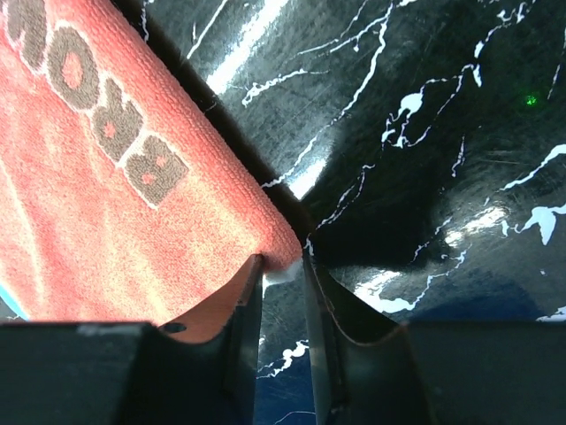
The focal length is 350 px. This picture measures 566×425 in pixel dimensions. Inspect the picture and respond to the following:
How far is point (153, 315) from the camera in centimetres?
20.0

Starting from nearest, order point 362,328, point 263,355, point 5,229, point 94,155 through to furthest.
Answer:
point 362,328 < point 94,155 < point 263,355 < point 5,229

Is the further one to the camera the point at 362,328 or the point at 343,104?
the point at 343,104

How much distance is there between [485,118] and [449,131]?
0.010 m

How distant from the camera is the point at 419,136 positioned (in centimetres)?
11.3

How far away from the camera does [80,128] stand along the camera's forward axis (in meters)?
0.155

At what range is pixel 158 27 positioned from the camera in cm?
13.0

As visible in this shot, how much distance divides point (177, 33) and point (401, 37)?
8.1 cm

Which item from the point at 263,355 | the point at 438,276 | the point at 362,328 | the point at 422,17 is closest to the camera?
the point at 362,328

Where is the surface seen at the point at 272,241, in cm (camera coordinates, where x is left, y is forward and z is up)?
(0.6, 14.3, -1.0)

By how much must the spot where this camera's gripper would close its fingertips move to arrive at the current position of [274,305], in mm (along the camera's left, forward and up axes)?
(4, 22, -24)

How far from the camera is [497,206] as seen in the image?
11.4 cm

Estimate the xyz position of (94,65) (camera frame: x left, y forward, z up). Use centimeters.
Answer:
(7.6, 13.5, 5.9)

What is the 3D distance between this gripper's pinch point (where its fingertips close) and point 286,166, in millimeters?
41

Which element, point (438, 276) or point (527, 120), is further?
point (438, 276)

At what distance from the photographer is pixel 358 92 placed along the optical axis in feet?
0.374

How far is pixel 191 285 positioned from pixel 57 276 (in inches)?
4.15

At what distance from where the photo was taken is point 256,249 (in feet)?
0.484

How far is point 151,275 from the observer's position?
0.600ft

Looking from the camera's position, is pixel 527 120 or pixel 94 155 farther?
pixel 94 155

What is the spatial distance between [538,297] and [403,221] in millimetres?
53

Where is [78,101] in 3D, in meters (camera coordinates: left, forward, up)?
(0.090, 0.147, 0.049)

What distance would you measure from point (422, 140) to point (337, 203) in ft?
0.125

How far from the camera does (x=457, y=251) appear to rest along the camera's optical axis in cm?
12.5

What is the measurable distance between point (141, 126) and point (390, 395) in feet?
0.444

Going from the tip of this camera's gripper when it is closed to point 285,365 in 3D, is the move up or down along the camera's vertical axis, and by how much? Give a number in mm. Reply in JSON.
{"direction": "down", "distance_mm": 62}

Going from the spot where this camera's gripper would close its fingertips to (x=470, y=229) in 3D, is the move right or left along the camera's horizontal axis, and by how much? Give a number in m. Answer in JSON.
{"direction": "right", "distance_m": 0.066}
